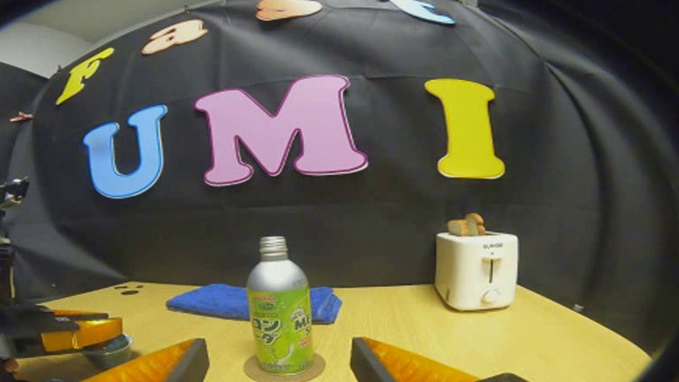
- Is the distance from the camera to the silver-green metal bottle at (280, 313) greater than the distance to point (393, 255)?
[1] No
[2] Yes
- 1
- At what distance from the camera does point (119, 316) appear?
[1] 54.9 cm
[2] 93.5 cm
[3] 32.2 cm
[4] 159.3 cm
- 3
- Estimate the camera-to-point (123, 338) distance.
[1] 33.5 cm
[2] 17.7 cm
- 2
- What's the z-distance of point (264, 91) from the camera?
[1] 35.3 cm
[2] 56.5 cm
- 2
